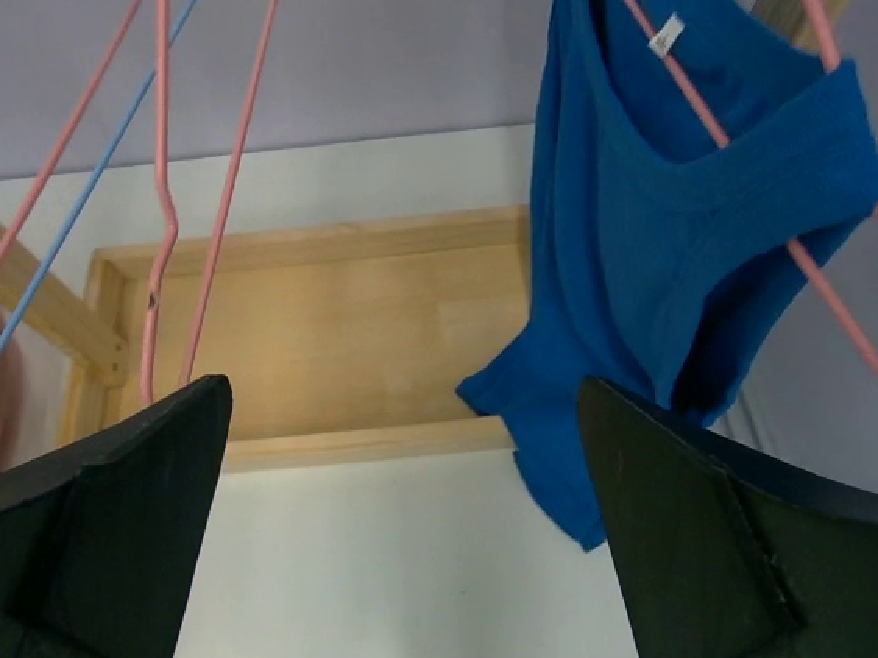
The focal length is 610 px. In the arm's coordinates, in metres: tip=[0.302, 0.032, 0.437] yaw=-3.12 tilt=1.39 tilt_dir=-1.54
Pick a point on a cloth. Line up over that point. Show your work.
Cloth: pixel (663, 273)
Where the gripper would land: (438, 578)
Error right in the picture ≈ 0.134 m
Error up in the picture ≈ 0.126 m
Picture right, in the arm's axes = (cos(yaw), sin(yaw)) = (cos(-3.12), sin(-3.12)) = (-1.000, -0.022)
Picture up, in the arm's axes = (-sin(yaw), cos(yaw)) = (0.022, -1.000)
Move = error right * picture right + error up * picture up = 0.134 * (-1.000, -0.022) + 0.126 * (0.022, -1.000) = (-0.131, -0.129) m
New position = tip + move = (0.302, 0.032) + (-0.131, -0.129) = (0.171, -0.097) m
Length of the move = sqrt((-0.131)^2 + (-0.129)^2) = 0.184 m
Lined up already (within 0.02 m)? 0.184 >= 0.02, so no
